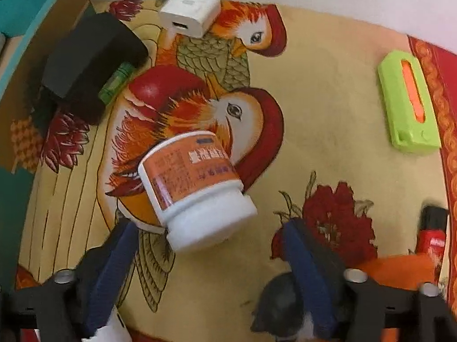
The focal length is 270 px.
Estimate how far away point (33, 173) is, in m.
0.16
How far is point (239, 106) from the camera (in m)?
0.16
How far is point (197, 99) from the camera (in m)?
0.17
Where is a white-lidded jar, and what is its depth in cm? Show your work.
Location: (192, 182)
Opposite edges: (153, 209), (235, 171)
Apparent size = √((235 − 153)² + (209 − 171)²) = 90 px
Physical size ≈ 3.9 cm
Depth = focal length × physical size / apparent size = 270 × 3.9 / 90 = 11.7 cm
